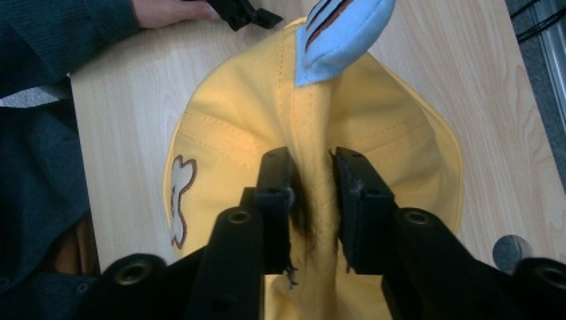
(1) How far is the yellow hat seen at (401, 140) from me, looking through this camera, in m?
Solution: The camera is 0.154 m from the yellow hat seen at (401, 140).
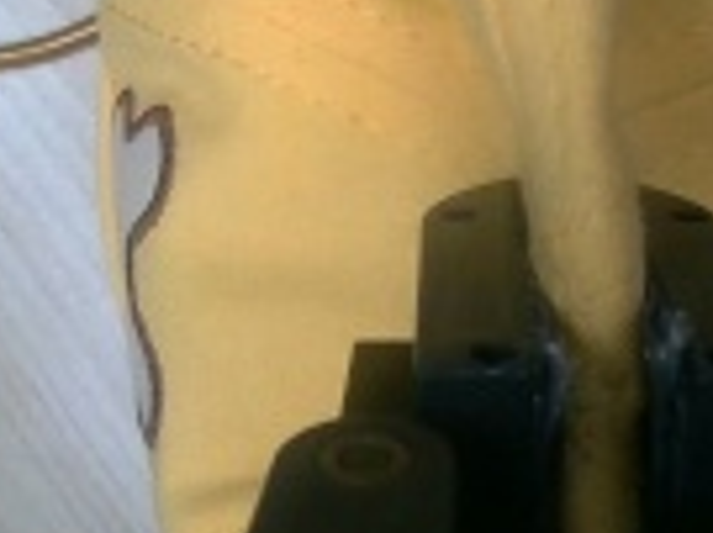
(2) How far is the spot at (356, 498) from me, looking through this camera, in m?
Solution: The camera is 0.071 m from the spot at (356, 498).
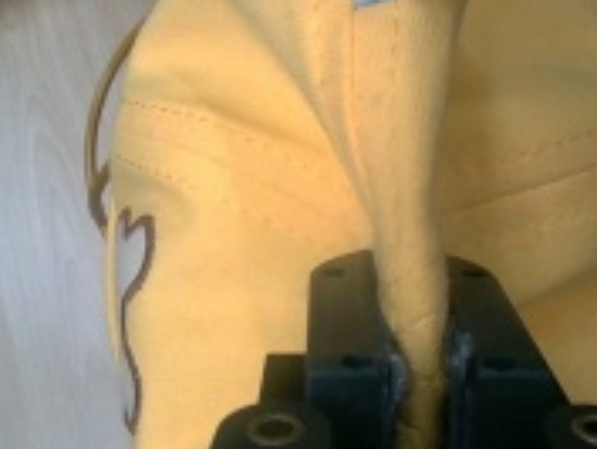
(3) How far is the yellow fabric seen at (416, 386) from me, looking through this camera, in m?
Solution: The camera is 0.088 m from the yellow fabric seen at (416, 386).
